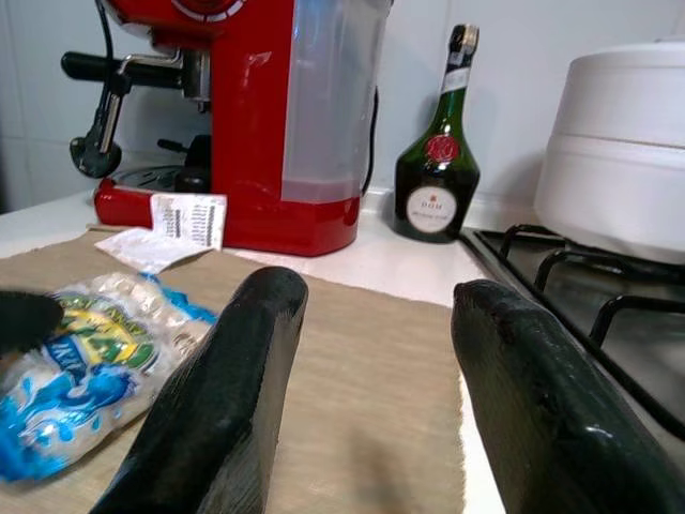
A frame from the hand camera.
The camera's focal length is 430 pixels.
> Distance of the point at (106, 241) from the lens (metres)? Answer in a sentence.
In camera coordinates, the point at (106, 241) has a depth of 0.371 metres.
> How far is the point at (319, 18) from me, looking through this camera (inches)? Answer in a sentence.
From the viewpoint of this photo, the point at (319, 18) is 14.1 inches away.
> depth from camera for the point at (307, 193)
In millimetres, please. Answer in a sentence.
The range from the camera to the point at (307, 193) is 403 millimetres.
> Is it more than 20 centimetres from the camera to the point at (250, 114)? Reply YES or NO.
YES
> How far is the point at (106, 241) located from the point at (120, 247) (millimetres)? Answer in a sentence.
The Euclidean distance from the point at (106, 241) to the point at (120, 247) measures 19 millimetres.
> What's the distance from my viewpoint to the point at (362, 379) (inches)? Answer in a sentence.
Looking through the camera, the point at (362, 379) is about 8.9 inches away.
